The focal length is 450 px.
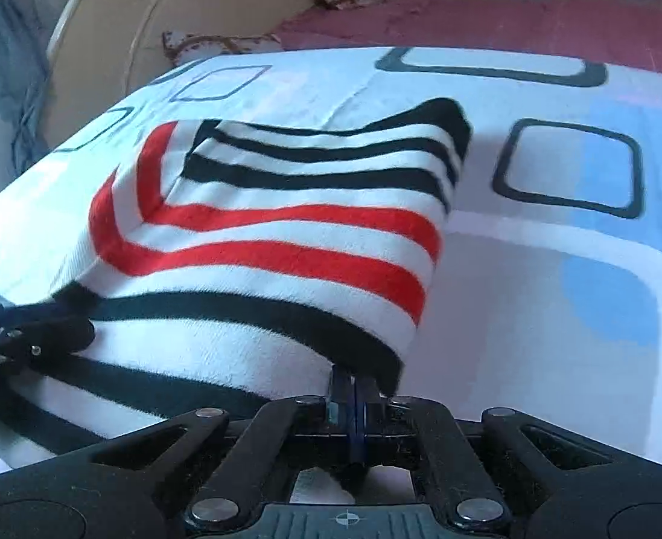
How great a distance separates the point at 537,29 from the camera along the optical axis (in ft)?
3.74

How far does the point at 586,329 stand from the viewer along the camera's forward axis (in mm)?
160

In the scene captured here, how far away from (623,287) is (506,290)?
0.06 metres

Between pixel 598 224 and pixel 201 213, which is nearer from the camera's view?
pixel 598 224

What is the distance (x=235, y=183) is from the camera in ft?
0.86

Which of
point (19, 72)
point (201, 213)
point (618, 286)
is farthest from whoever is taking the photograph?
point (19, 72)

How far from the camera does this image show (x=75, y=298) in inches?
9.03

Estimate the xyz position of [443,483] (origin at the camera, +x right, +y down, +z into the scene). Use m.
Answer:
(0.017, 0.033, 0.063)

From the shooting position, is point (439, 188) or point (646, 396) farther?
point (439, 188)

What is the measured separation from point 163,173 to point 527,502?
0.924ft

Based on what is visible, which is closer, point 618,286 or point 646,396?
point 646,396

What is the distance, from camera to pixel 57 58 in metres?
0.80

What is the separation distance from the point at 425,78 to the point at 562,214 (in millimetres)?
216

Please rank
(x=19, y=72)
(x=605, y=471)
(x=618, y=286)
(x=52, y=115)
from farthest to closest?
(x=52, y=115) → (x=19, y=72) → (x=618, y=286) → (x=605, y=471)

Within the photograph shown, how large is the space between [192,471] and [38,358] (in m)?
0.17

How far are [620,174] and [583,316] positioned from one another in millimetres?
119

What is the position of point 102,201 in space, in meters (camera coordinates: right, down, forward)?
(-0.145, -0.043, 0.259)

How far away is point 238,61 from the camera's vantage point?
0.51m

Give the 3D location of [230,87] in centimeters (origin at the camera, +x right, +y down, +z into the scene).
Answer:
(-10.8, -19.3, 44.6)

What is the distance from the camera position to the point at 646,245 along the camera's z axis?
0.18 metres

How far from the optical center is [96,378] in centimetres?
18.3

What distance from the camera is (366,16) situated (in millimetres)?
1466

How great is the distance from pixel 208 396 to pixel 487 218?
0.15m
